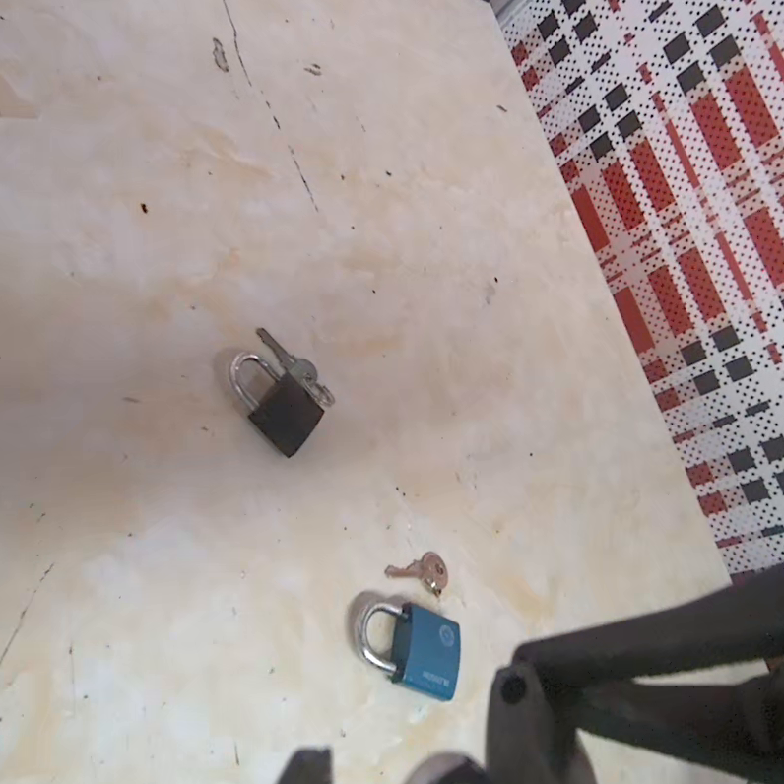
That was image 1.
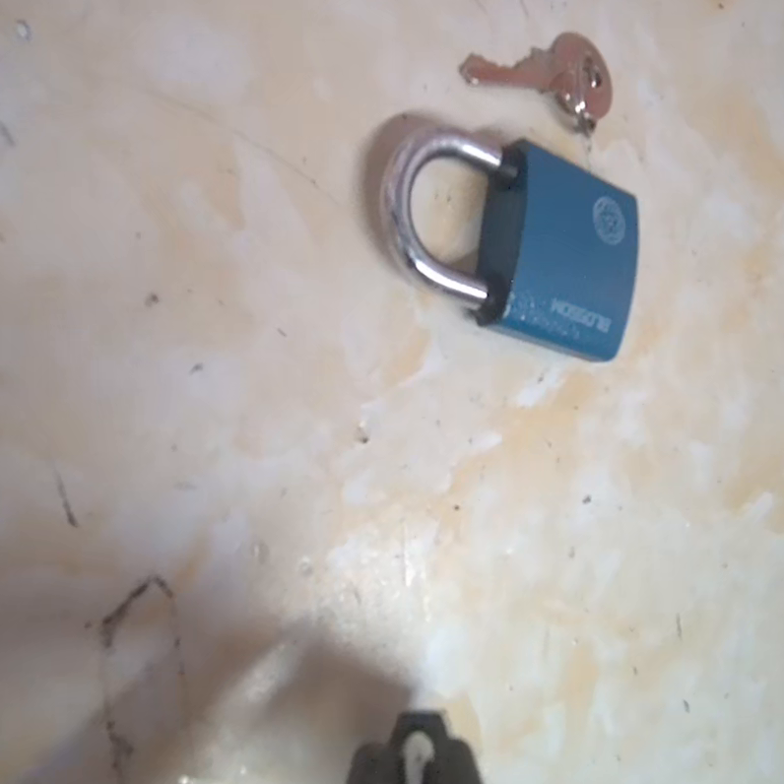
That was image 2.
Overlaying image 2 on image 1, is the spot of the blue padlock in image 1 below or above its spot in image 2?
Below
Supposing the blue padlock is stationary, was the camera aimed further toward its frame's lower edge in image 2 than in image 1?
Yes
